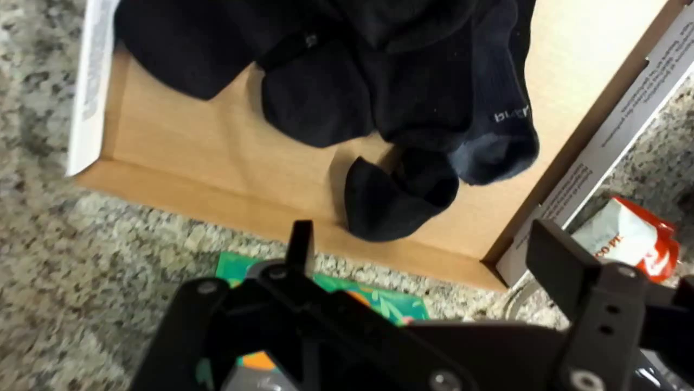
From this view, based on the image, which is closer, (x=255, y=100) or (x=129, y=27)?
(x=129, y=27)

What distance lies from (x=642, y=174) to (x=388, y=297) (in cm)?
28.7

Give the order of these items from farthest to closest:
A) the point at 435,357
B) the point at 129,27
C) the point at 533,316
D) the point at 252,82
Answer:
the point at 533,316, the point at 252,82, the point at 129,27, the point at 435,357

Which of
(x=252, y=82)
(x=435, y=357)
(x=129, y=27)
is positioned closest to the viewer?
(x=435, y=357)

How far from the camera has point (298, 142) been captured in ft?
1.090

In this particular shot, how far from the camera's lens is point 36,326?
1.249 feet

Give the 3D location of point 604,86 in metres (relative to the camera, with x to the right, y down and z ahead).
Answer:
(0.217, -0.094, 0.339)

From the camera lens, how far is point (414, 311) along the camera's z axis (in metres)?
0.425

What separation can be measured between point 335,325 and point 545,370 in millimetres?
44

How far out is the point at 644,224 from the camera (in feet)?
1.276

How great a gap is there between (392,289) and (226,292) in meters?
0.352

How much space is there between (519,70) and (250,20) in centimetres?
20.0

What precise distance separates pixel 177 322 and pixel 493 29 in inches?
10.63

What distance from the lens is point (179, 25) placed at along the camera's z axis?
26.6 cm

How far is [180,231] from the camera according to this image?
14.38 inches

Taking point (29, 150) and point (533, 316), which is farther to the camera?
point (533, 316)

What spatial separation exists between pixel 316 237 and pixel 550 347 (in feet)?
0.935

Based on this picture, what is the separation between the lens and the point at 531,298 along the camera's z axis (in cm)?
47.9

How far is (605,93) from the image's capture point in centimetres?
34.2

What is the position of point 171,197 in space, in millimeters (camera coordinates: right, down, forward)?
(-144, 1, 320)

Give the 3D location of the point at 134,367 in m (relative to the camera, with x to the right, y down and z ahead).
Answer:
(-0.209, 0.166, 0.385)

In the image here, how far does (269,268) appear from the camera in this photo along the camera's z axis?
11.5cm
